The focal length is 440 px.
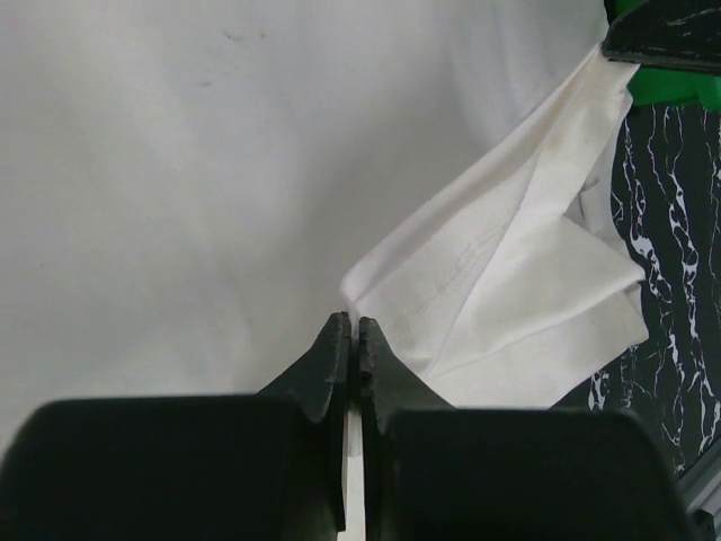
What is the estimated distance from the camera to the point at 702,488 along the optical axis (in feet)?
1.393

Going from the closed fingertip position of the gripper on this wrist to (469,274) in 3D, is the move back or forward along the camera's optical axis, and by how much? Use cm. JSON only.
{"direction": "forward", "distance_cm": 3.4}

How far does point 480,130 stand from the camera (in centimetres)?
25.2

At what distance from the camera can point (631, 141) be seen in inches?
12.68

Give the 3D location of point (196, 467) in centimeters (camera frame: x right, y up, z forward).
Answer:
(-1.2, -1.4, 3.1)

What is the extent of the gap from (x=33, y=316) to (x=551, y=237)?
10.37 inches

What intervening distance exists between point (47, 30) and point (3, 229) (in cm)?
7.2

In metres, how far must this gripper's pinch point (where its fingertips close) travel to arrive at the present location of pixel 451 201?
0.067

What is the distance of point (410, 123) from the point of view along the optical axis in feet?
0.752

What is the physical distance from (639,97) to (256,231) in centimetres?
29.0

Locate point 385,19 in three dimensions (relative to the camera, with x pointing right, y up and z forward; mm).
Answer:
(12, 127, 217)

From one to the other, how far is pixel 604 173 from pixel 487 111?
0.113 m

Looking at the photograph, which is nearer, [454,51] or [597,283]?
[454,51]

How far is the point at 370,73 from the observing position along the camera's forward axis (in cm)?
21.5

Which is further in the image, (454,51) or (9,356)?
(454,51)

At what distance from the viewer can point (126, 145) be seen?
16.9cm

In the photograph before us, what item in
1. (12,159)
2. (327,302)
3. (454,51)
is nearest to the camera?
(12,159)

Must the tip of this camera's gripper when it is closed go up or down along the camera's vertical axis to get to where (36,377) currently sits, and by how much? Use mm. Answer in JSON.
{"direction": "down", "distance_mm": 19}

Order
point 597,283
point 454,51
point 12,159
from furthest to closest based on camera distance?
point 597,283 → point 454,51 → point 12,159

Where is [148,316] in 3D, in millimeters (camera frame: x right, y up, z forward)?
(-87, -17, 178)

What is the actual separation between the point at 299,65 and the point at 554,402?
10.26 inches

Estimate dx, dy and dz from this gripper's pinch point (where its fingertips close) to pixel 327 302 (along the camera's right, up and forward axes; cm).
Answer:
(-1.5, 0.6, 6.6)

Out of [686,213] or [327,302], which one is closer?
[327,302]

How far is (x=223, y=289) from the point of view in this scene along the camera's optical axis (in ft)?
0.627

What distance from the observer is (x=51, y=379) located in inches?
6.45

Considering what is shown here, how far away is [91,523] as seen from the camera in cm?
2.9

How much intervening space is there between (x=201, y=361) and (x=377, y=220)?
107 mm
